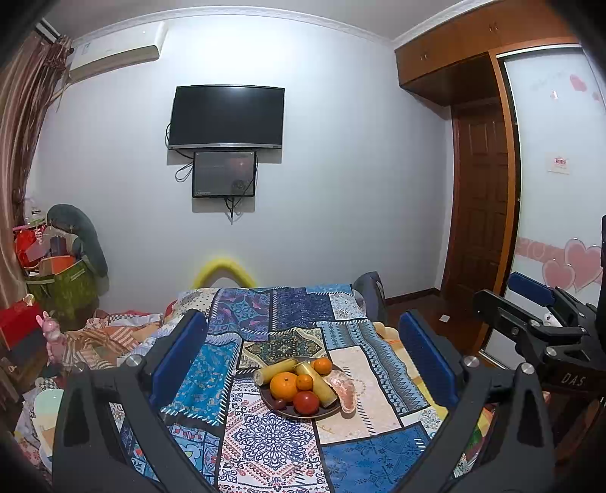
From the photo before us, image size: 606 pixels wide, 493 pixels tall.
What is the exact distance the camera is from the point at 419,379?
17.65 inches

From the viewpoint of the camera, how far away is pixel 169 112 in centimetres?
115.6

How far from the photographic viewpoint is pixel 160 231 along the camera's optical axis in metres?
1.303

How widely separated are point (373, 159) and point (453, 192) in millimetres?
987

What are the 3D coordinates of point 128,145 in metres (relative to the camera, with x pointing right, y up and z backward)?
(-1.149, 0.652, -1.106)

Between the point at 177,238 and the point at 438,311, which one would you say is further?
the point at 438,311

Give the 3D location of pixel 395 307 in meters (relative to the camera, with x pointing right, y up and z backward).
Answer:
(0.851, -0.586, -2.003)

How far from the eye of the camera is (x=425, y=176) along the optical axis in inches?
74.54

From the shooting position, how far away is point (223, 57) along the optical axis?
3.826 feet

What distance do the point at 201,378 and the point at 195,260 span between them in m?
1.136

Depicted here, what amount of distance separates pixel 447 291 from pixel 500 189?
1.158m

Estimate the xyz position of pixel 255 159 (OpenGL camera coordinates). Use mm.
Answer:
(-296, 520, -1350)

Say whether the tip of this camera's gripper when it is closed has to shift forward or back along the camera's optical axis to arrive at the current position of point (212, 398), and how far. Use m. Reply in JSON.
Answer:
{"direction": "forward", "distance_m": 0.240}

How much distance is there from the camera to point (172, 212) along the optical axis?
1310 millimetres

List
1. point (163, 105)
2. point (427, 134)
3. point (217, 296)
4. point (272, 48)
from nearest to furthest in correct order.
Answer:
point (217, 296), point (163, 105), point (272, 48), point (427, 134)

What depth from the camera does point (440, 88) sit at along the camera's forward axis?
4.760 feet

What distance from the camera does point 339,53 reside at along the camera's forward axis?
1.399m

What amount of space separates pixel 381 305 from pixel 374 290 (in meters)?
0.138

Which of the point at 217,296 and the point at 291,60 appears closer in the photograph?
the point at 217,296

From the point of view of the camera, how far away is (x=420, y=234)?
2001mm

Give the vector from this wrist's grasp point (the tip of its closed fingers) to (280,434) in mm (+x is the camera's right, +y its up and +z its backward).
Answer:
(-42, -306, -183)

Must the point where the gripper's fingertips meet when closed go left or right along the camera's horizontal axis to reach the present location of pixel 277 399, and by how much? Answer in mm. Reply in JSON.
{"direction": "left", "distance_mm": 51}

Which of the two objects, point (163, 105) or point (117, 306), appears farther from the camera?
point (117, 306)

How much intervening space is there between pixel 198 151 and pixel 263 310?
1041 mm

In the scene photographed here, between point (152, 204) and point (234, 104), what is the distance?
2.696ft

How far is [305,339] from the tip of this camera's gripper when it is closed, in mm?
555

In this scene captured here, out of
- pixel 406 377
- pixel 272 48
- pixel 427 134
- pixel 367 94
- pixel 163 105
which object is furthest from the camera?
pixel 427 134
